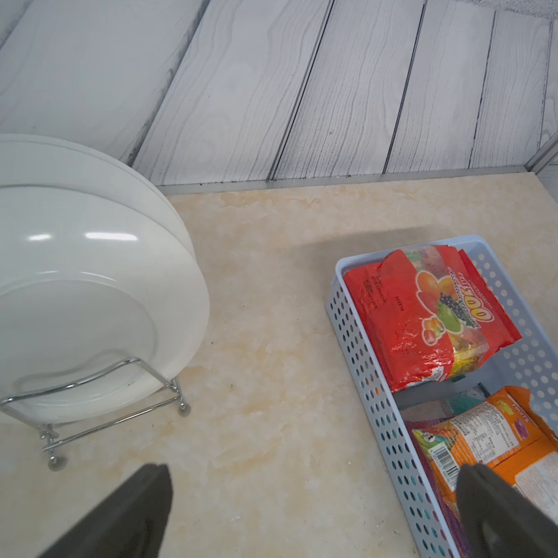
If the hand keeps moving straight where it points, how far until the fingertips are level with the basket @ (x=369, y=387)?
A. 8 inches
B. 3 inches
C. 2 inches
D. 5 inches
A

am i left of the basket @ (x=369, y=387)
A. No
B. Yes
B

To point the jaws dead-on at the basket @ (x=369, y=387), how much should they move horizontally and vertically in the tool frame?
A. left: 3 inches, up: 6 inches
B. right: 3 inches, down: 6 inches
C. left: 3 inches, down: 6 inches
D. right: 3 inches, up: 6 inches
B

